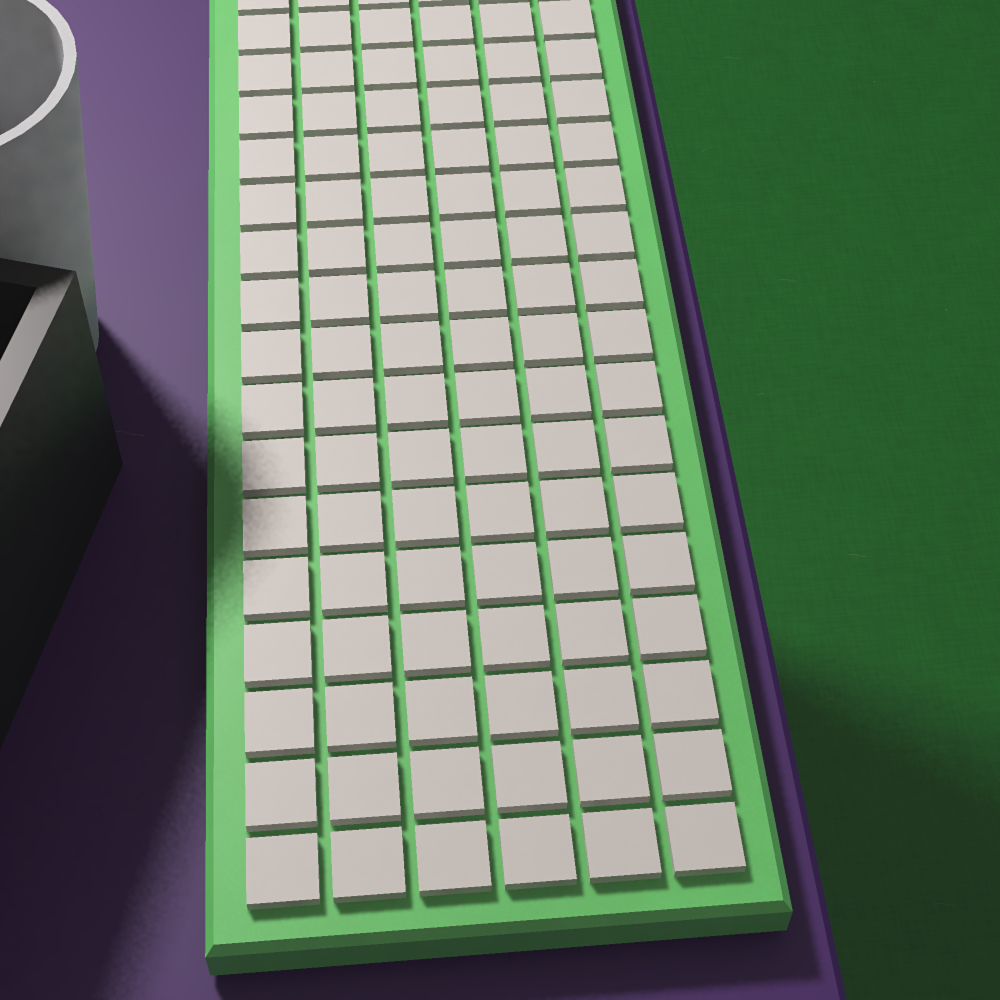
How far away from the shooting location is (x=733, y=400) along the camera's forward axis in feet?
5.227

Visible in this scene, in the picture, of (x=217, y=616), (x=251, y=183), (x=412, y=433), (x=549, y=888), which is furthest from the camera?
(x=251, y=183)

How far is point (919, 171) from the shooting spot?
1762mm

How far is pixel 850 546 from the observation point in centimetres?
150.4

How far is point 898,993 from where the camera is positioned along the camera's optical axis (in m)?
1.282

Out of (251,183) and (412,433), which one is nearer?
(412,433)

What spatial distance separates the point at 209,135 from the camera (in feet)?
1.859

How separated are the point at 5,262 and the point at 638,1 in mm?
1544

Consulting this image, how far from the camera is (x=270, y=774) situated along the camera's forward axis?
433 mm

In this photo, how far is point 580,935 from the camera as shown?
1.377 feet

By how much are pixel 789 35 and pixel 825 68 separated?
0.190 feet

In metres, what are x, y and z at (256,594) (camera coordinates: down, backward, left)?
(0.023, -0.462, 0.060)

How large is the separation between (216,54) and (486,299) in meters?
0.135

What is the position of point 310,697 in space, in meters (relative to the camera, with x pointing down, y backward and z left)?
(0.047, -0.445, 0.045)

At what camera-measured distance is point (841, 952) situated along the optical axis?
4.263 feet

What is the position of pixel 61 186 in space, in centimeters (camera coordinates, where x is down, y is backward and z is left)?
(-7.7, -46.5, 10.8)

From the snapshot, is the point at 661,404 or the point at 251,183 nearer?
the point at 661,404

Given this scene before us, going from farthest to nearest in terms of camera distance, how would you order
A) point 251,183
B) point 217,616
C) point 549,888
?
point 251,183
point 217,616
point 549,888

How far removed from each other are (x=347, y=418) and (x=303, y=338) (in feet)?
0.110

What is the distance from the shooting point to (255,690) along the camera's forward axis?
0.450 meters

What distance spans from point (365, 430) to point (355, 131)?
0.374 feet

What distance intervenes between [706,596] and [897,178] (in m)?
1.366

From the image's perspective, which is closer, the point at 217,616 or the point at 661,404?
the point at 217,616
